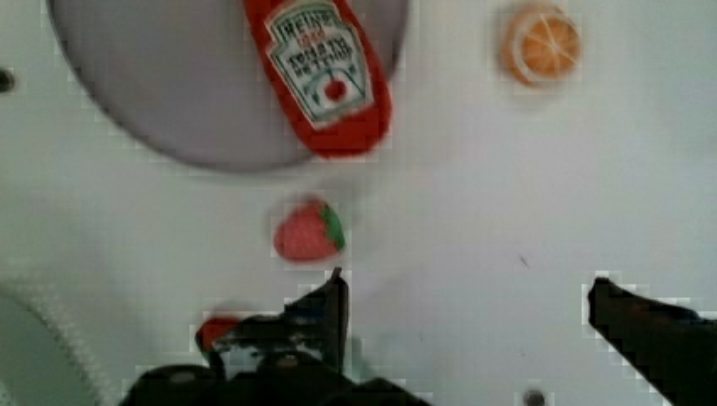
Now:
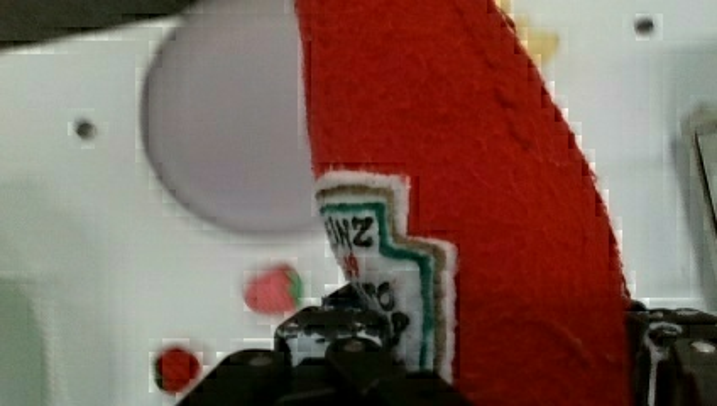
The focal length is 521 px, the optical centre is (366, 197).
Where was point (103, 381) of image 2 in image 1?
out of view
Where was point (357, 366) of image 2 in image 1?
on the gripper
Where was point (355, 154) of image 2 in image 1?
moved
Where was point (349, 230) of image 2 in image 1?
moved
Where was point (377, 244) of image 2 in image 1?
moved
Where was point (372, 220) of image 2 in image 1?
moved
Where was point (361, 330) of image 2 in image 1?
on the gripper
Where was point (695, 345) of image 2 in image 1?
on the gripper
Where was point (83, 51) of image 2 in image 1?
out of view
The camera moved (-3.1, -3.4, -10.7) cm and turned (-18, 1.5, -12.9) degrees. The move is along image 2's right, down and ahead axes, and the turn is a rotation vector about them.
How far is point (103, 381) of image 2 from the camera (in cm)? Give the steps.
Same point in image 1: out of view, so can't triangulate
Depth by eye: about 51.0 cm
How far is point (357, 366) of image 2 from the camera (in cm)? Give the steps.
Same point in image 1: it moves with the camera, so can't triangulate
Depth by eye: about 10.1 cm
